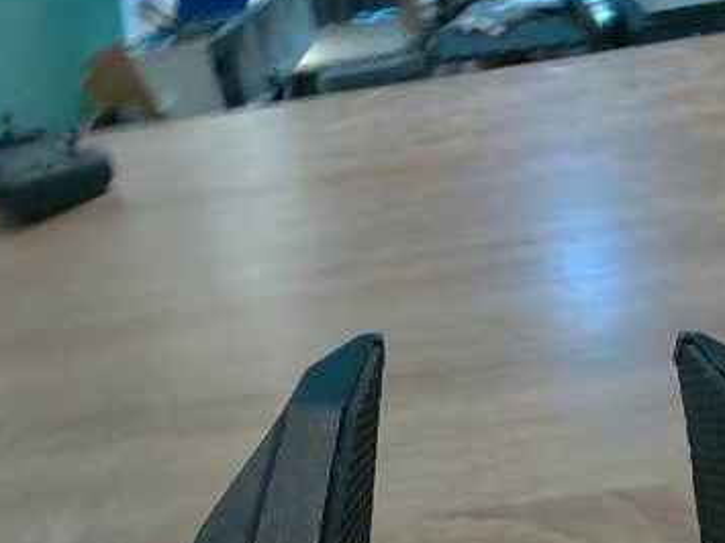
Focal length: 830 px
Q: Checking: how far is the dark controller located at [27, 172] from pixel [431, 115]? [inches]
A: 12.4 inches
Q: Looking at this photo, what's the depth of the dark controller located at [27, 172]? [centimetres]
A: 63.8 centimetres
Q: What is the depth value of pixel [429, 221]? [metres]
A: 0.484 metres
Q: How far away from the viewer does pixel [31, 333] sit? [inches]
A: 18.3 inches
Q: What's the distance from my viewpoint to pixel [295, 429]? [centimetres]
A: 8.6 centimetres
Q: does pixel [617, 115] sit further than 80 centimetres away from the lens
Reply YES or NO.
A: NO
